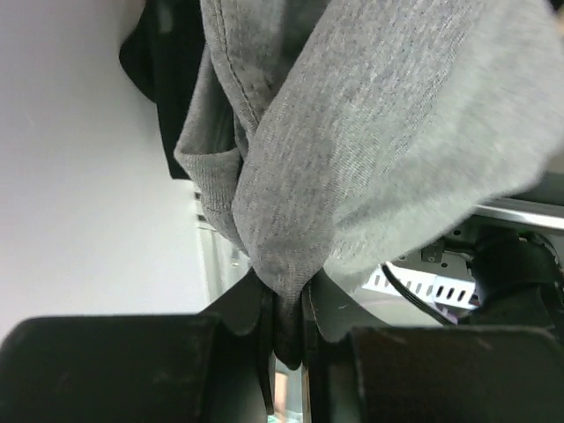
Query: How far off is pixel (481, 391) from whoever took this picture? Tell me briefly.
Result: Depth: 29 mm.
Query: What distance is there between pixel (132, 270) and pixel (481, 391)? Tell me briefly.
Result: Straight line: 309 mm.
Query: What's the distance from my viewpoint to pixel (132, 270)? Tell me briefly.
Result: It's about 297 mm away.
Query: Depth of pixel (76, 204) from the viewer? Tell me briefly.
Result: Close to 225 mm.
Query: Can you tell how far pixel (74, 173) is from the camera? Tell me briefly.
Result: I'd say 219 mm.
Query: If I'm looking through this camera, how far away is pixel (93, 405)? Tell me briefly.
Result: 30 mm from the camera.
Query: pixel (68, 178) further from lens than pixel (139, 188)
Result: No
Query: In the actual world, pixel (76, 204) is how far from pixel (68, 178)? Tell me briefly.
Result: 19 mm
